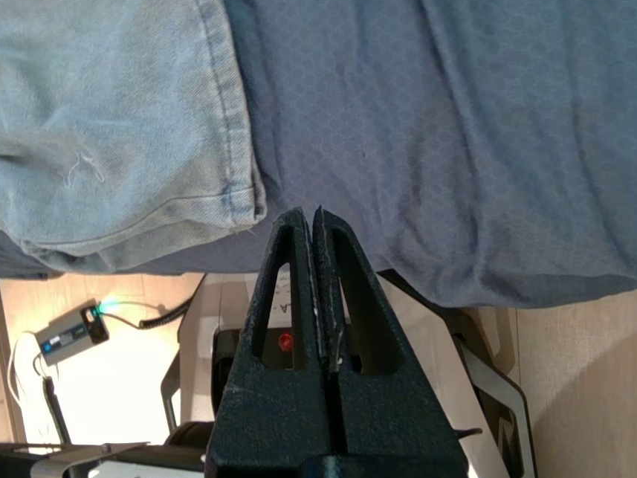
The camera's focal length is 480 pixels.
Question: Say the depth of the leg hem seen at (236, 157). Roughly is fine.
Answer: 30 cm

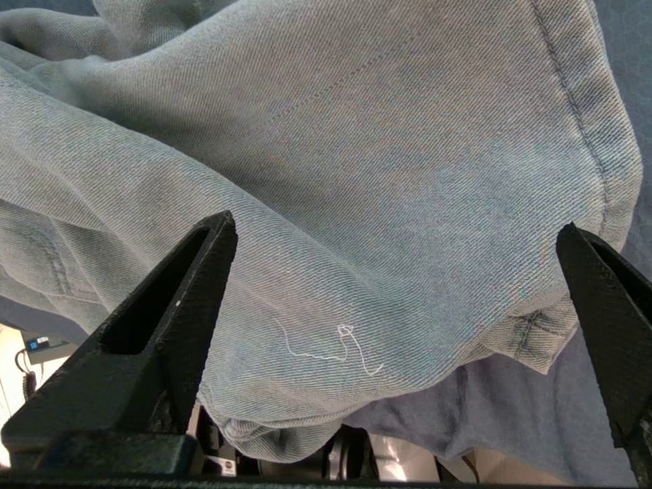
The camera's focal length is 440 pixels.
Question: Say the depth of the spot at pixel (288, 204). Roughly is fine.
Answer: 22 cm

